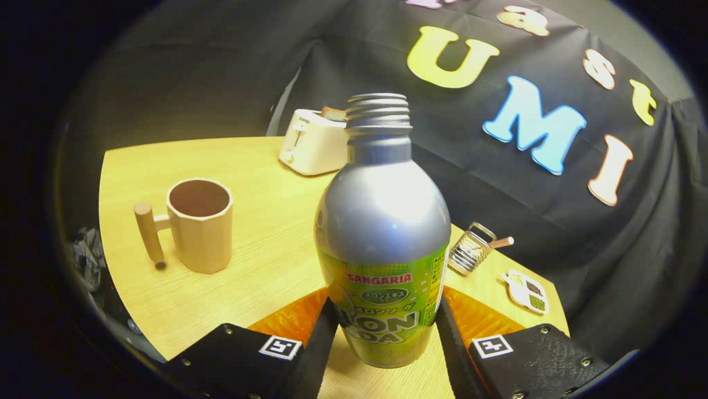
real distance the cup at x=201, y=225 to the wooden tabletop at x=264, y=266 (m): 0.13
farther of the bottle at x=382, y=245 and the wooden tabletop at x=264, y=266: wooden tabletop
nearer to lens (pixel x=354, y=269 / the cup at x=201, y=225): pixel x=354, y=269
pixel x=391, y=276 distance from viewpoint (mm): 82
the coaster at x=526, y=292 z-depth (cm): 36
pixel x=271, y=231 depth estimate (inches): 15
